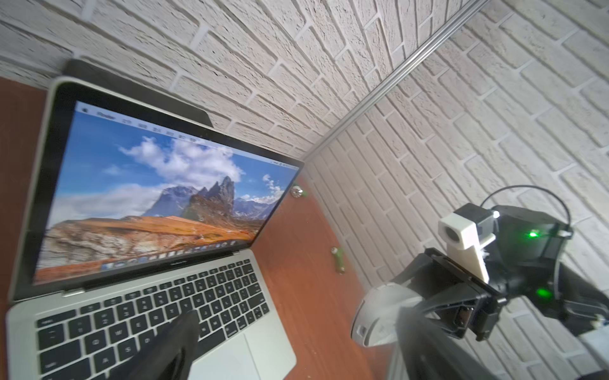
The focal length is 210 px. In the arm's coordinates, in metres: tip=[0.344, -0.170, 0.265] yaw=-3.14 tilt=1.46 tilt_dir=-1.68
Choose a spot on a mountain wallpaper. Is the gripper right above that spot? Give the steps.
Mountain wallpaper: pixel (176, 195)
Where the gripper would land: below the picture
Error right in the picture ≈ -0.069 m
Error up in the picture ≈ 0.148 m
Picture right, in the arm's axes = (cos(yaw), sin(yaw)) = (cos(-3.14), sin(-3.14)) = (-1.000, -0.002)
Picture up, in the arm's axes = (-sin(yaw), cos(yaw)) = (0.002, -1.000)
Move = error right × picture right + error up × picture up = -0.069 × (-1.000, -0.002) + 0.148 × (0.002, -1.000) = (0.069, -0.148) m
Target = tip + move = (0.344, -0.170) + (0.069, -0.148) = (0.413, -0.318) m
Distance to move = √(0.069² + (-0.148)²) = 0.163 m
Lined up (within 0.02 m)? 0.163 ≥ 0.02, so no
